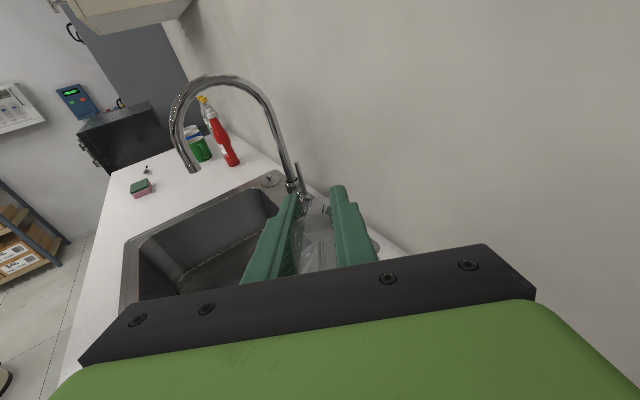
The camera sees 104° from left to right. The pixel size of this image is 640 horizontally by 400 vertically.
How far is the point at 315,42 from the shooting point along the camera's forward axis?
41.3cm

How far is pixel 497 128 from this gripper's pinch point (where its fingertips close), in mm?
199

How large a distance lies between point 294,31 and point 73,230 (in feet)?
11.063

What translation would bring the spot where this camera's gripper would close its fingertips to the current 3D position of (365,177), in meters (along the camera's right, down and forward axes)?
(0.090, -0.047, 0.296)

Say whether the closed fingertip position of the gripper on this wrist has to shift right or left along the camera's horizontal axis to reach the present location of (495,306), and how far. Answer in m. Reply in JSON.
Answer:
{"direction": "right", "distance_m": 0.039}

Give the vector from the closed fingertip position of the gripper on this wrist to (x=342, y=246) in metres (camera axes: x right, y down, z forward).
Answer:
(0.012, 0.016, -0.080)

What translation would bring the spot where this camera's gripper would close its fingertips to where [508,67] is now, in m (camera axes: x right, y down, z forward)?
(0.163, -0.116, 0.028)

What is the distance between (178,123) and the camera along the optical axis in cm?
45.3

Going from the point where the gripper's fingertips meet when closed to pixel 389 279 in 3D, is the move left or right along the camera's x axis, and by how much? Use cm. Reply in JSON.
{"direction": "right", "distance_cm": 2.1}

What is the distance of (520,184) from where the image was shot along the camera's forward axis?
251 mm

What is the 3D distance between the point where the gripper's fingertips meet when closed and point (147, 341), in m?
0.133

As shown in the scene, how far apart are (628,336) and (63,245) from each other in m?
3.810

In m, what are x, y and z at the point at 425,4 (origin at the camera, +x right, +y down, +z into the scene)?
(0.103, -0.191, 0.245)

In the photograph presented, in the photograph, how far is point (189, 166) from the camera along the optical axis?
0.491 meters

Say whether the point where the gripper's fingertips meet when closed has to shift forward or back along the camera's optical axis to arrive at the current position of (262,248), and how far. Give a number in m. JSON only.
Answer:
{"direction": "back", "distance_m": 0.069}

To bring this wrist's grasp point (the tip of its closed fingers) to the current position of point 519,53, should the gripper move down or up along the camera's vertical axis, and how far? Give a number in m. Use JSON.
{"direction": "up", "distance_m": 0.122}

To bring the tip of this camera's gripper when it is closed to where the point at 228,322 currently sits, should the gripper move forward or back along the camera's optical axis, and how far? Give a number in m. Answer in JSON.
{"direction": "back", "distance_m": 0.122}

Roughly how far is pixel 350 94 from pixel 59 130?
307.1 centimetres

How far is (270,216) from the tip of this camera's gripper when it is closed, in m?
0.689

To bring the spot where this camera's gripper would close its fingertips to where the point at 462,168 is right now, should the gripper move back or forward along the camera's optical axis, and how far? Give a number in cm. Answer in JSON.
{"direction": "forward", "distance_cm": 11.2}
